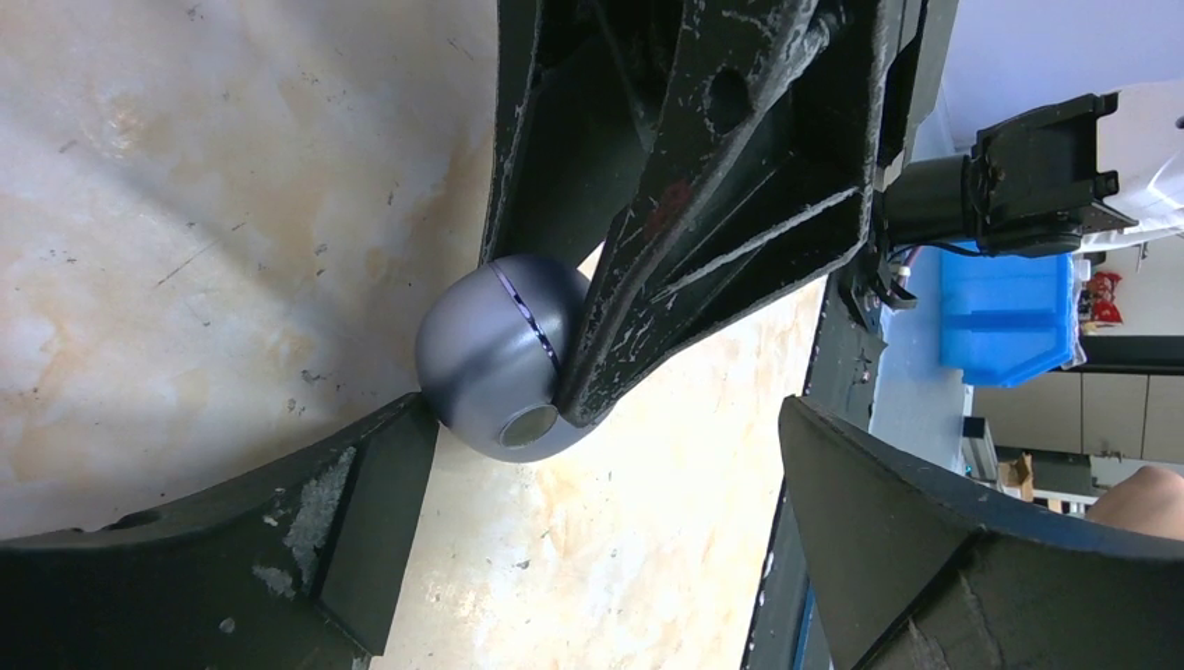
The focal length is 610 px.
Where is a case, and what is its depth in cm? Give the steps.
Position in the image: (489, 370)
Edge pixels: (417, 366), (565, 355)
Apparent span = √((565 − 417)² + (366 − 355)²) = 148 px
Real span ≈ 3.2 cm
Distance = focal length × real span ÷ apparent span = 610 × 3.2 ÷ 148 = 13.2 cm
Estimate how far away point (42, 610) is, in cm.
5.1
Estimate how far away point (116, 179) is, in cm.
10.5
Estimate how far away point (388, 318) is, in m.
0.147
